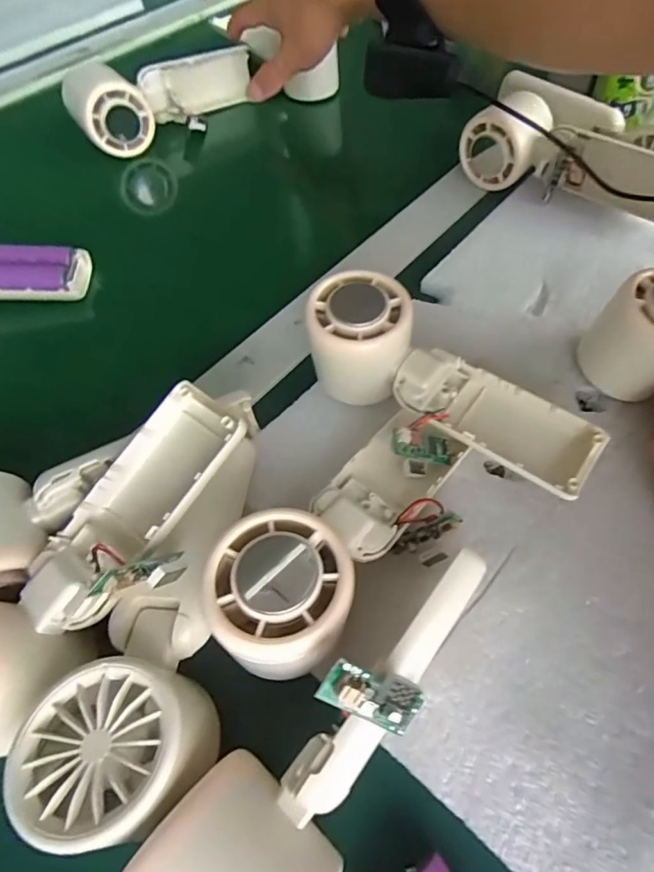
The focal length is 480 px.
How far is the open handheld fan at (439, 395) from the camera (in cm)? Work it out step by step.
Edge pixels: (305, 308), (601, 455)
Real size ≈ 17.3 cm
Size in pixels = √((601 - 305)² + (455 - 308)²) = 330 px
Depth = focal length · real size / size in pixels = 480 · 17.3 / 330 = 25.2 cm
